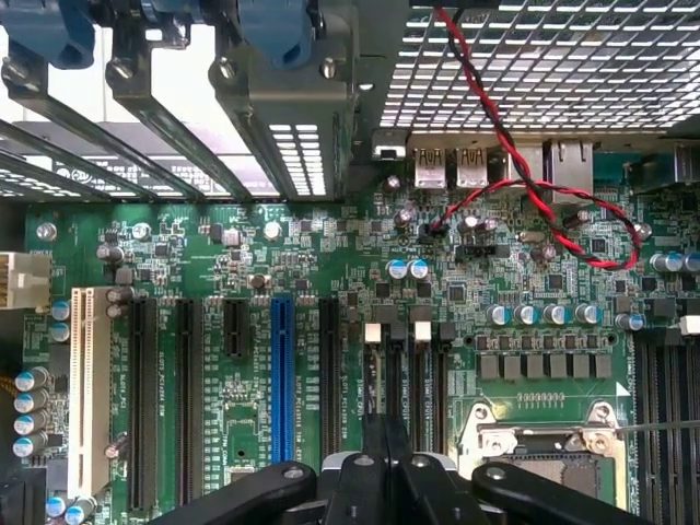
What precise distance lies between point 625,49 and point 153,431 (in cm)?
21.5

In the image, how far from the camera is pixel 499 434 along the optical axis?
191 millimetres

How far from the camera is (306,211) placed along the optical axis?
0.196m

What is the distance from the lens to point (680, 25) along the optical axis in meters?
0.097

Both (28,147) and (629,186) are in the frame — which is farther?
(629,186)

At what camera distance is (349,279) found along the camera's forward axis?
0.195 metres

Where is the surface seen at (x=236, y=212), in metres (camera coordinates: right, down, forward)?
(-0.051, -0.025, 0.195)

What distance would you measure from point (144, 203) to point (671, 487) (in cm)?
26.9

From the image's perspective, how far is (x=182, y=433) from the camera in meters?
0.186

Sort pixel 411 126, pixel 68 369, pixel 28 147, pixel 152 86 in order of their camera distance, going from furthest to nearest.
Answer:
pixel 68 369
pixel 411 126
pixel 28 147
pixel 152 86

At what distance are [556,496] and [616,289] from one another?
14.5cm

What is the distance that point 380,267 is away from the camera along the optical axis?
0.196 metres

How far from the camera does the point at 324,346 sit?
0.602 feet

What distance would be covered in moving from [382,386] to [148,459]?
106 millimetres

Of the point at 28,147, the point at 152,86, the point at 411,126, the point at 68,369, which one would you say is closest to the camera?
the point at 152,86

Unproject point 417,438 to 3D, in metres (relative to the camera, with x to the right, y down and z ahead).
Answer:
(0.030, 0.076, 0.190)

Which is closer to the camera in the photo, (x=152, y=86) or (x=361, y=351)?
(x=152, y=86)

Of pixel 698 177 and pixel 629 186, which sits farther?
pixel 629 186

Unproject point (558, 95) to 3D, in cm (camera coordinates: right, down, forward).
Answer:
(6.5, -5.3, 13.2)

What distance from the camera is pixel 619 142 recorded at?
0.174 m

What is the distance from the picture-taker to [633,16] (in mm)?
93

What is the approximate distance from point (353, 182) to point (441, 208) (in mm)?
42

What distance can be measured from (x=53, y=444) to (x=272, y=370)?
0.103 metres
